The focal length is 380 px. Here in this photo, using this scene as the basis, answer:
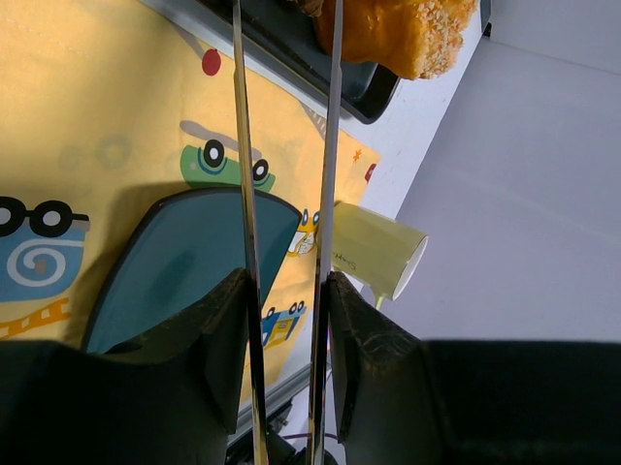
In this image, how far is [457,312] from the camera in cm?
76.2

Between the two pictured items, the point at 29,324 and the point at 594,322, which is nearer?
the point at 29,324

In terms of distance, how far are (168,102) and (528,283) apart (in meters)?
0.72

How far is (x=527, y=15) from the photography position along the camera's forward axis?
0.62m

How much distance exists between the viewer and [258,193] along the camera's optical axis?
0.28m

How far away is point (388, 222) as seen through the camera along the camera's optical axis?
0.42m

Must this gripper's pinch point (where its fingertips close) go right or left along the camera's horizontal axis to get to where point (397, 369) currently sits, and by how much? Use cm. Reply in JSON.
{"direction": "right", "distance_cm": 1.6}

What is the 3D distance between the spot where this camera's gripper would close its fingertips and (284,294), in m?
0.31

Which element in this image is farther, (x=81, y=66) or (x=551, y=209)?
(x=551, y=209)

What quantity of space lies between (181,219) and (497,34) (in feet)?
2.43

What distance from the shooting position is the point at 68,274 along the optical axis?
0.20 m

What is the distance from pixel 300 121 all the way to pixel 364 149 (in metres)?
0.16

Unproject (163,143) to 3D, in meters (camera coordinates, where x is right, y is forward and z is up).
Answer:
(-0.077, 0.211, 0.051)

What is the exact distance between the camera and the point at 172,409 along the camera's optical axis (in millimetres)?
63

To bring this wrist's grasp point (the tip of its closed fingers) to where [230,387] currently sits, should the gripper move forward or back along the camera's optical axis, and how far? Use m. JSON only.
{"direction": "back", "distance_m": 0.040}

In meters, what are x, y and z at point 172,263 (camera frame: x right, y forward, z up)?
(-0.080, 0.231, -0.016)

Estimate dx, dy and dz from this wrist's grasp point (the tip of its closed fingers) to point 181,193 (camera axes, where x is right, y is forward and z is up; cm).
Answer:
(-6.2, 6.3, 4.1)

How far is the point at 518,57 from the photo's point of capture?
70.6cm

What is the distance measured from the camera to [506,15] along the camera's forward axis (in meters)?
0.65

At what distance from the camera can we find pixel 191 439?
2.93 inches

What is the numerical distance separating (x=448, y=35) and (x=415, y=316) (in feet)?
2.06

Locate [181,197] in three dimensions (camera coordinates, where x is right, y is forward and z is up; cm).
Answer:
(-6.7, 21.2, 2.2)

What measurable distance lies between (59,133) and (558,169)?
772 millimetres

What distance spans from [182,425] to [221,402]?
0.098ft

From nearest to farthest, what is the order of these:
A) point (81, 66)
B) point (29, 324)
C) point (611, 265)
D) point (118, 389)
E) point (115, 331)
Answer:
1. point (118, 389)
2. point (81, 66)
3. point (29, 324)
4. point (115, 331)
5. point (611, 265)

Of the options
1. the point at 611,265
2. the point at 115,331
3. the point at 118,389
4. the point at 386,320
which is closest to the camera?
the point at 118,389

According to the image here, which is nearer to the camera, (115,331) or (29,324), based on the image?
(29,324)
